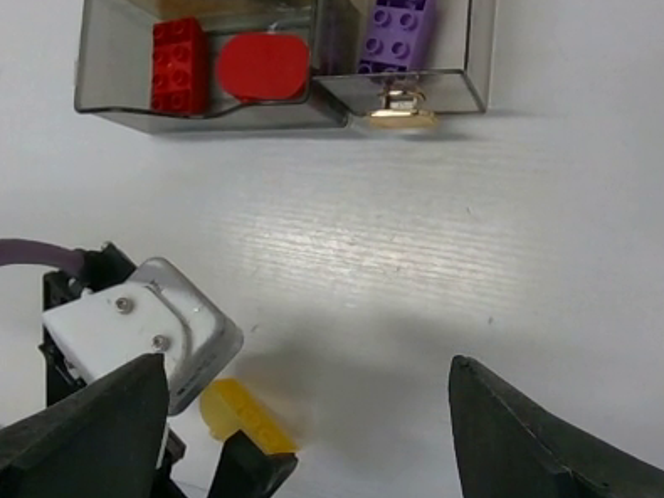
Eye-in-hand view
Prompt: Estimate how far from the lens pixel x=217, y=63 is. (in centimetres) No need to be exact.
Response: ~40 cm

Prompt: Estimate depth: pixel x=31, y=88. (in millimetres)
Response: ~512 mm

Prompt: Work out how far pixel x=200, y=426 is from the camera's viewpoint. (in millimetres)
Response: ~423 mm

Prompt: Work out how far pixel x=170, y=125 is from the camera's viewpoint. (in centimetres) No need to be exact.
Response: ~44 cm

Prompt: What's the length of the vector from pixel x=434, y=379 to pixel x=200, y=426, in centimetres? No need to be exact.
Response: ~16 cm

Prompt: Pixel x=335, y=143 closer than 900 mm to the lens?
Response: yes

